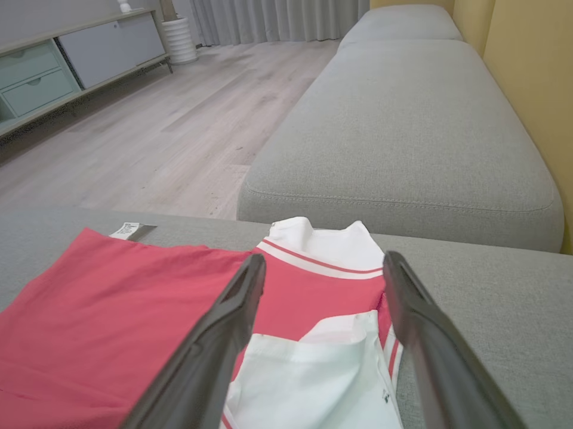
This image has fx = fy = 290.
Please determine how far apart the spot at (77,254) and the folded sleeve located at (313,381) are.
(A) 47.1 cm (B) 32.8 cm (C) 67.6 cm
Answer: B
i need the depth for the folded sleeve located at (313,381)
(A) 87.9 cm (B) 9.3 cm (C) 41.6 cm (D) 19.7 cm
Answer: D
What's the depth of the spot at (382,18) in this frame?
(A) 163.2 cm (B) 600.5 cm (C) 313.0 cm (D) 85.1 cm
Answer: A
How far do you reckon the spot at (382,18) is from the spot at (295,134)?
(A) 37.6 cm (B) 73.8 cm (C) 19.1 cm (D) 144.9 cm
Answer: D
